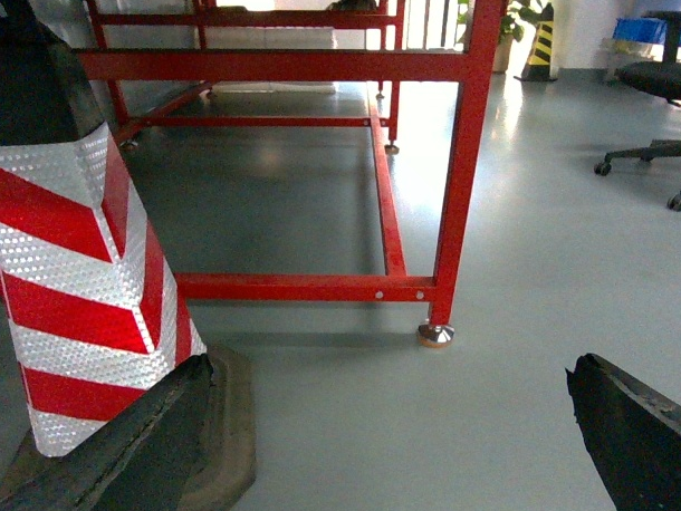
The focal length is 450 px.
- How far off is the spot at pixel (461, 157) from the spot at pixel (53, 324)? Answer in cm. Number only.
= 62.8
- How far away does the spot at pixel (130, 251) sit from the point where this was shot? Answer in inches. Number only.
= 21.4
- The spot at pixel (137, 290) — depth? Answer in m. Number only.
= 0.543
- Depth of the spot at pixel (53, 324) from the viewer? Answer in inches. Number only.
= 20.7
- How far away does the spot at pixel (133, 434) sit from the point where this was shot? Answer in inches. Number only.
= 2.8
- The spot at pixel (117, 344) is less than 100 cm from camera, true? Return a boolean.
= true
